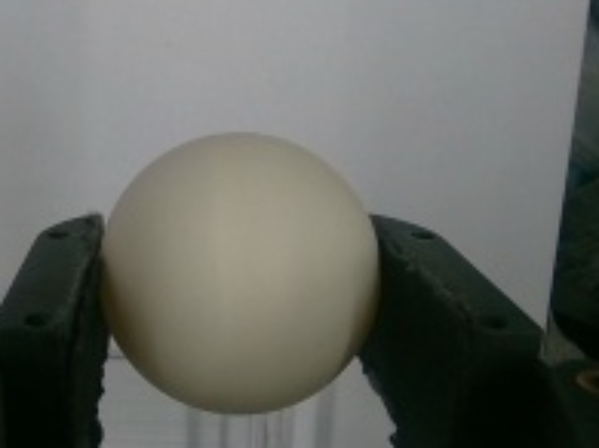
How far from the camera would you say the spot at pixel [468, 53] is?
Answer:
Approx. 11.7 in
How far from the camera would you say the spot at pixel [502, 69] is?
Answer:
Approx. 11.8 in
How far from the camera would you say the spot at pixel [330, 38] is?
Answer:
Approx. 11.3 in
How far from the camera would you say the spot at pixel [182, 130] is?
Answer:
Approx. 11.2 in
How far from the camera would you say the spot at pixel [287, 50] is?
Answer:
Approx. 11.2 in
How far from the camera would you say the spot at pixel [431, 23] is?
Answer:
Approx. 11.5 in
